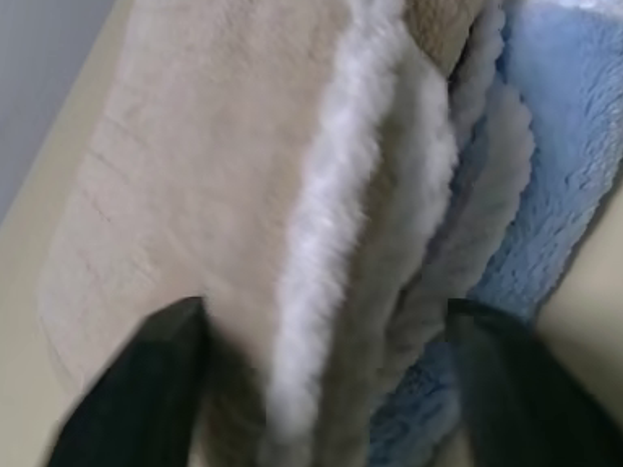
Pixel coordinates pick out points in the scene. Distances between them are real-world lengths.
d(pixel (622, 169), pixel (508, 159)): 2.8 centimetres
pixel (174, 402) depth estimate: 8.9 centimetres
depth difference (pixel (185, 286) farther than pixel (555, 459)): 4.9 centimetres
